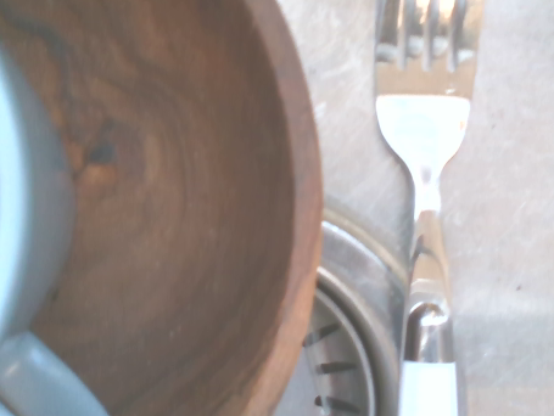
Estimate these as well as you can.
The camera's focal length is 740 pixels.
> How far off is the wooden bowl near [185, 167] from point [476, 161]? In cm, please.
7.8 cm
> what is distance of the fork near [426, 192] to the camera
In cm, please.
19.4 cm
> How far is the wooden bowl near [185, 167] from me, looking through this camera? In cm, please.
17.2 cm
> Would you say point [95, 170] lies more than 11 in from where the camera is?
No
